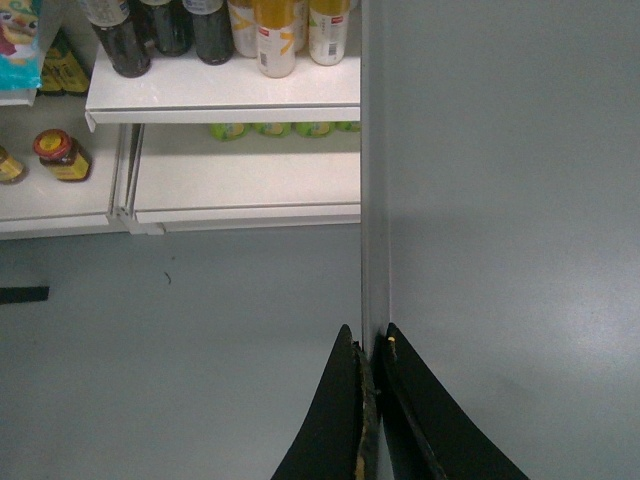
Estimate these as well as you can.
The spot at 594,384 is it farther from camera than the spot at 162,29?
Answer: no
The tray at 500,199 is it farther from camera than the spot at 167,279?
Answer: no
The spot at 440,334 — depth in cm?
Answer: The depth of the spot at 440,334 is 11 centimetres.
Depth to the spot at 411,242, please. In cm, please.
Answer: The spot at 411,242 lies at roughly 11 centimetres from the camera.
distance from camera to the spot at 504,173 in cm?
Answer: The distance between the lens and the spot at 504,173 is 12 centimetres.
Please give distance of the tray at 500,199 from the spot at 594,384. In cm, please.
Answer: The real-world distance between the tray at 500,199 and the spot at 594,384 is approximately 6 centimetres.
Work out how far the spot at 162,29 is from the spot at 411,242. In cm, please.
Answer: Measured in 3D, the distance from the spot at 162,29 to the spot at 411,242 is 72 centimetres.
